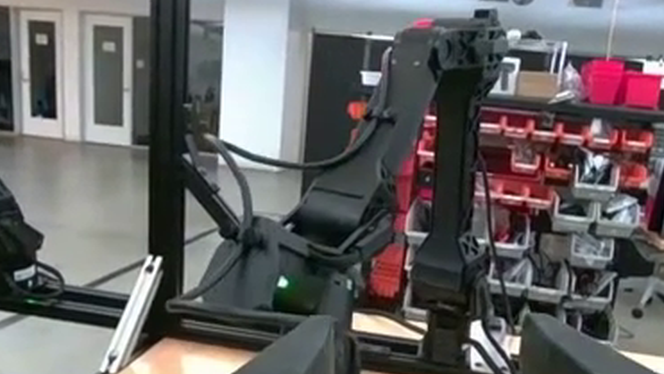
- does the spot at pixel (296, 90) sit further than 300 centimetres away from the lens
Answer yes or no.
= yes
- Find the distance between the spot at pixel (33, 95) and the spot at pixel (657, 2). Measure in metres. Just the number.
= 5.482
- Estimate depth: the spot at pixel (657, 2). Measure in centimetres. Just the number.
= 455.4
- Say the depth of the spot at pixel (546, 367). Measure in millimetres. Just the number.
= 88
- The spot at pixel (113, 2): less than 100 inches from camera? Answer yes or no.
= no
